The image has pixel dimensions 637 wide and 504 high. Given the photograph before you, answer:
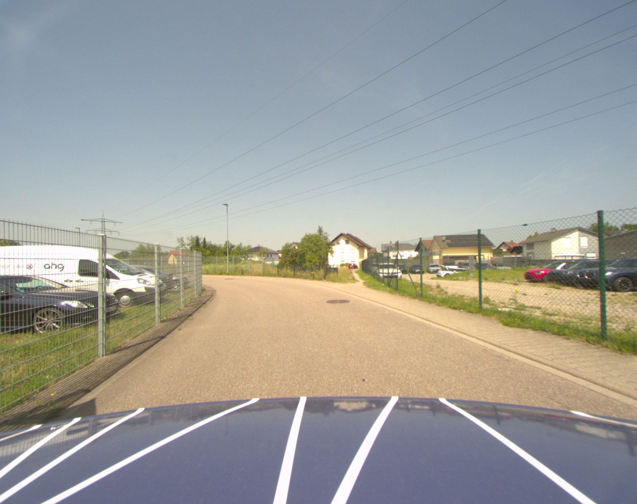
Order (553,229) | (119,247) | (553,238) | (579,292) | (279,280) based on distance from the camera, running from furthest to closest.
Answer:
1. (553,229)
2. (553,238)
3. (279,280)
4. (579,292)
5. (119,247)

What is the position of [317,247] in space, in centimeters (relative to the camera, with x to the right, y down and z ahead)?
(-32, -81, 5071)

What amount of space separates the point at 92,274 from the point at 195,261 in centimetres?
750

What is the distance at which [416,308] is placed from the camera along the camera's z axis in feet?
28.3

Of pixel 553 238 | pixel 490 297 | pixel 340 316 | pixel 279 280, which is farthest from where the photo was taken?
pixel 553 238

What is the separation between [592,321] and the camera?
8.38 metres

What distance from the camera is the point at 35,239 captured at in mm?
3196

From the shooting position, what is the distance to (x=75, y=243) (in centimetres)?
380

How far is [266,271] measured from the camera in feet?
84.6

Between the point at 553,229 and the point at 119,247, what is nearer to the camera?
the point at 119,247

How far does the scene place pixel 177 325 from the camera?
7.23 meters

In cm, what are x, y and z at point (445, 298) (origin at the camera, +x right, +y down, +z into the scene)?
(618, 228, 1358)

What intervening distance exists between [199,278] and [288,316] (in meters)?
7.06

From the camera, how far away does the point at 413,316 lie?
7519mm

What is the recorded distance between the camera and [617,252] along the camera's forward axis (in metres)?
38.2

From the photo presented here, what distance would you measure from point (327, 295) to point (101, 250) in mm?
9256

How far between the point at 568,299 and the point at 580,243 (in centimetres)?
5563

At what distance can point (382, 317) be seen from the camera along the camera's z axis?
7.72 metres

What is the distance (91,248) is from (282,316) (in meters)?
5.13

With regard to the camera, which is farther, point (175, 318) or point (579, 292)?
point (579, 292)

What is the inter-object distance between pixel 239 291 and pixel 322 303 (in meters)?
6.76

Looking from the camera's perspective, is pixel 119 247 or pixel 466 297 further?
pixel 466 297

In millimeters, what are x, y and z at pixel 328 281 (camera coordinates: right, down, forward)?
(648, 2028, 18907)
